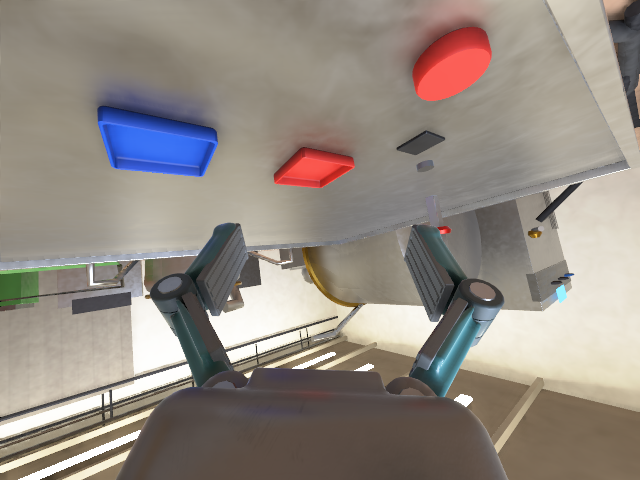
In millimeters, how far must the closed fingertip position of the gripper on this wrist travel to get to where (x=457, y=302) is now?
71

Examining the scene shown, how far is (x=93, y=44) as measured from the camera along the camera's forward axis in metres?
0.186

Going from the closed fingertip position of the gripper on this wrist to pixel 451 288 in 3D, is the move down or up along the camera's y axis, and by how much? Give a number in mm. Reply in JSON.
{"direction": "down", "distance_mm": 17}

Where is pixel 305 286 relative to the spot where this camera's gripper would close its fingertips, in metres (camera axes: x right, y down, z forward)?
(-0.660, 2.107, 10.787)

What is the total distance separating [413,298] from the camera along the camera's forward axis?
2008mm

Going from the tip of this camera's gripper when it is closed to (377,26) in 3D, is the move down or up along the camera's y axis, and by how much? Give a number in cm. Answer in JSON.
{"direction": "up", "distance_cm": 18.3}

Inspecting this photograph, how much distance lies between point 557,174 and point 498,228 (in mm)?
2390

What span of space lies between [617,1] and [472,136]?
66.97 inches

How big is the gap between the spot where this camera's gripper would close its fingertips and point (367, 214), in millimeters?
903

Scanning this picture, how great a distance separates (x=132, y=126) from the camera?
255 mm

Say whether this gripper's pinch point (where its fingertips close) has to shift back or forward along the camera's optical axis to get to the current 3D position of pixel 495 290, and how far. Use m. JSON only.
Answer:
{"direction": "back", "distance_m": 0.047}

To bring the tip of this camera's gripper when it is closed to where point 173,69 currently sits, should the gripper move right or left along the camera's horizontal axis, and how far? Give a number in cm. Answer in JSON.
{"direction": "left", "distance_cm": 13.5}

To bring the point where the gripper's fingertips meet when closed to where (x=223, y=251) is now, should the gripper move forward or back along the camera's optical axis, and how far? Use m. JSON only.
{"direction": "back", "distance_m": 0.023}

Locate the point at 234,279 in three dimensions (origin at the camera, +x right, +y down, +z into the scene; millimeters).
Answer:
(-44, 21, 125)

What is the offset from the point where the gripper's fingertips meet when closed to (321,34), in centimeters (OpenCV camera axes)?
(-0.2, -17.6, 6.8)

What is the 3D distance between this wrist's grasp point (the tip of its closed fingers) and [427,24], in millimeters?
222

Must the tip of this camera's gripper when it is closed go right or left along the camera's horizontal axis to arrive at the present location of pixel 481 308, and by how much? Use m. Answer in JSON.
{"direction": "right", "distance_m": 0.054}

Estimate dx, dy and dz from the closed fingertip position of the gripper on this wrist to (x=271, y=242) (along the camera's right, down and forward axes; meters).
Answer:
(-0.292, 0.013, 1.299)

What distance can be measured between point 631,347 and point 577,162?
22.188 ft

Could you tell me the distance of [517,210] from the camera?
8.723ft
